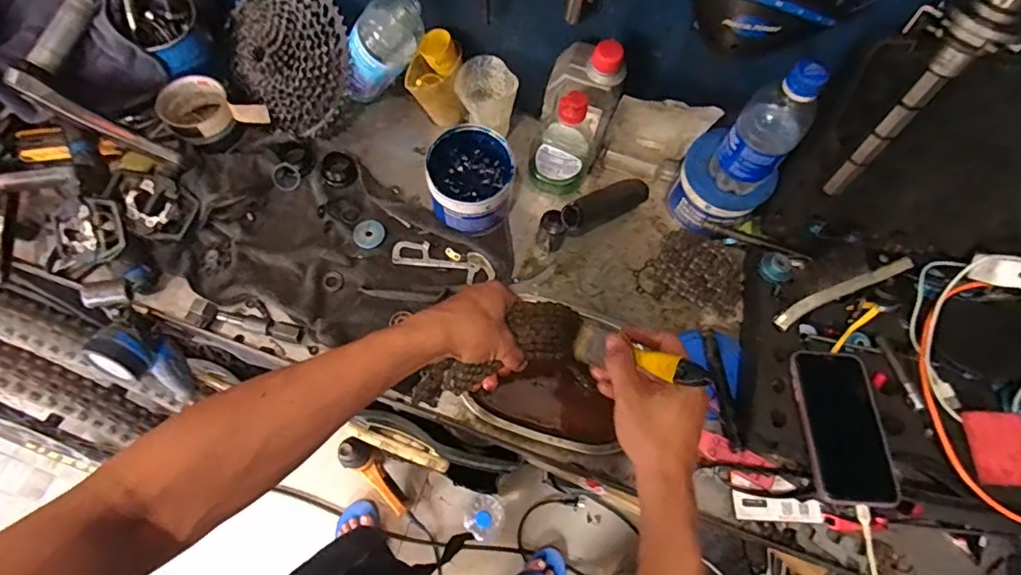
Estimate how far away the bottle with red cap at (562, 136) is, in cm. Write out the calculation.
Edges: (584, 92), (544, 190)
Real size parallel to the image plane ≈ 12.5 cm
Size in the image = √((584 − 544)² + (190 − 92)²) = 106 px
Focal length ≈ 530 px
Distance from the camera = focal length × real size / size in the image = 530 × 12.5 / 106 = 62.5 cm
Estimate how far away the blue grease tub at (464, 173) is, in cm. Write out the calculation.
Edges: (470, 123), (470, 234)
Real size parallel to the image plane ≈ 13.4 cm
Size in the image = 234 − 123 = 111 px
Distance from the camera = focal length × real size / size in the image = 530 × 13.4 / 111 = 64.0 cm
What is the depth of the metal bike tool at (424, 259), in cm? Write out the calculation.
Edges: (391, 252), (496, 274)
Real size parallel to the image plane ≈ 13.1 cm
Size in the image = √((496 − 391)² + (274 − 252)²) = 107 px
Distance from the camera = focal length × real size / size in the image = 530 × 13.1 / 107 = 64.9 cm
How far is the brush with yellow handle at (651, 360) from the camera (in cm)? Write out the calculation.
Edges: (578, 332), (711, 385)
Real size parallel to the image plane ≈ 13.0 cm
Size in the image = √((711 − 578)² + (385 − 332)²) = 143 px
Distance from the camera = focal length × real size / size in the image = 530 × 13.0 / 143 = 48.2 cm
